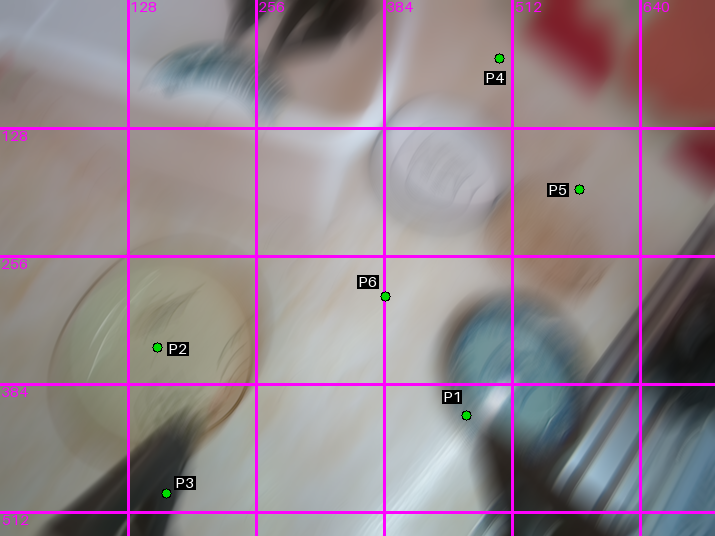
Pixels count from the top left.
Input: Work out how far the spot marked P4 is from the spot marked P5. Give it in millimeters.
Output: 256mm
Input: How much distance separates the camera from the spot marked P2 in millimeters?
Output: 283mm
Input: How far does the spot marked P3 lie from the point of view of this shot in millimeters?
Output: 79mm
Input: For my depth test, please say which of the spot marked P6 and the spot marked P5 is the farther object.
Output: the spot marked P5
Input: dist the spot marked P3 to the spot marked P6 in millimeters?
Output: 288mm
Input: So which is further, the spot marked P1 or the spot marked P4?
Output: the spot marked P4
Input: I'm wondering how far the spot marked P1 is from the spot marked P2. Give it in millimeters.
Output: 312mm
